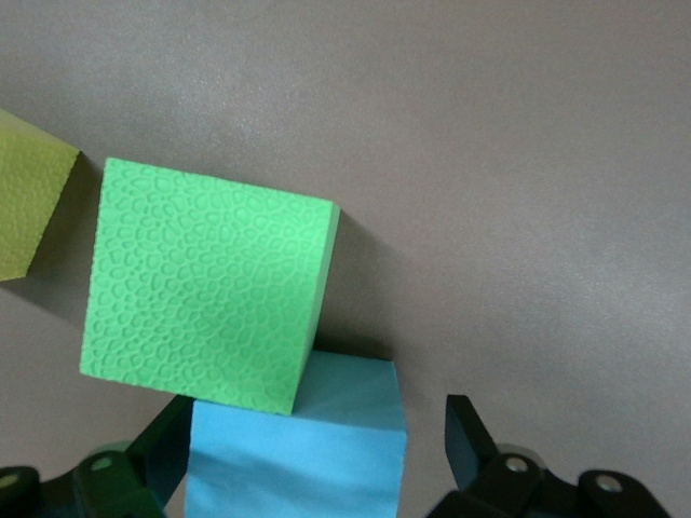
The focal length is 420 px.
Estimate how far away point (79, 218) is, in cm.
17.3
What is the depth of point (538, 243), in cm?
16.9
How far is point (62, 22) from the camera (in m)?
0.165
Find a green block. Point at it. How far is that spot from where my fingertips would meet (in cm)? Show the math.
Where the fingertips would meet: pixel (322, 421), depth: about 16.4 cm
Green block: pixel (209, 270), depth: about 11.0 cm
Forward = object depth - fingertip depth = 11.0 - 16.4 = -5.4 cm
Right of the fingertips: about -2.6 cm
Down from the fingertips: about -6.0 cm
Distance = sqrt(forward^2 + right^2 + down^2) = sqrt((-5.4)^2 + (-2.6)^2 + (-6.0)^2) = 8.5 cm
